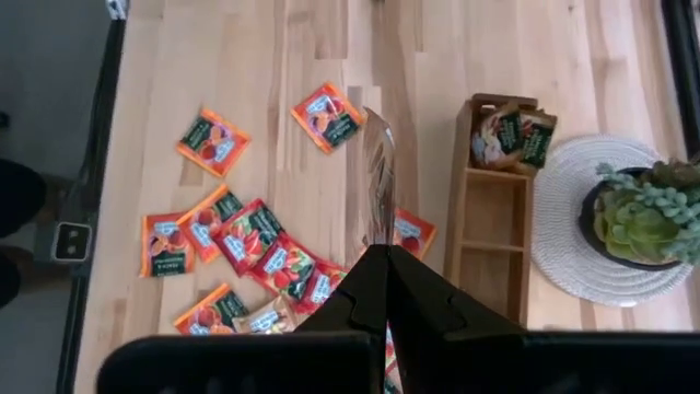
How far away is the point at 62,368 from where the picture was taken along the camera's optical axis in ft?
1.356

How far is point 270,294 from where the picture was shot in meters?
0.415

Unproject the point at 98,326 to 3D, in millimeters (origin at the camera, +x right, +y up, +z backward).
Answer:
(-309, -155, -420)

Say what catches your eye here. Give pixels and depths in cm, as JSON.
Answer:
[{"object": "potted plant", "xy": [633, 219], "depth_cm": 32.5}, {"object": "brown three-compartment tray", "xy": [493, 223], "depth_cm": 40.8}]

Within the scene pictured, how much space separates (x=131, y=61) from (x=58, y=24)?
0.448 ft

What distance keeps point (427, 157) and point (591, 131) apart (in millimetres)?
201

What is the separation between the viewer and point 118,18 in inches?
19.57

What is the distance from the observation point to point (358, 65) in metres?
0.465

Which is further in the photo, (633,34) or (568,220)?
(633,34)

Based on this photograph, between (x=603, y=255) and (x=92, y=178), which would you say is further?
(x=92, y=178)

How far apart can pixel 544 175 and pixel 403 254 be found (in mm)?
381

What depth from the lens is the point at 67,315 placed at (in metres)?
0.424

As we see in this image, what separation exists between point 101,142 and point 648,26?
72.2 centimetres

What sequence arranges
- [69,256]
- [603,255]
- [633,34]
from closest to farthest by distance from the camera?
[603,255] → [69,256] → [633,34]

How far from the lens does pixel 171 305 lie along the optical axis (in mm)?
420

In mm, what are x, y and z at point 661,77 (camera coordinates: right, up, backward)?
(375, 148, -436)

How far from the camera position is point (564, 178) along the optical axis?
0.413 m

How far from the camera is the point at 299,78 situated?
1.525 feet
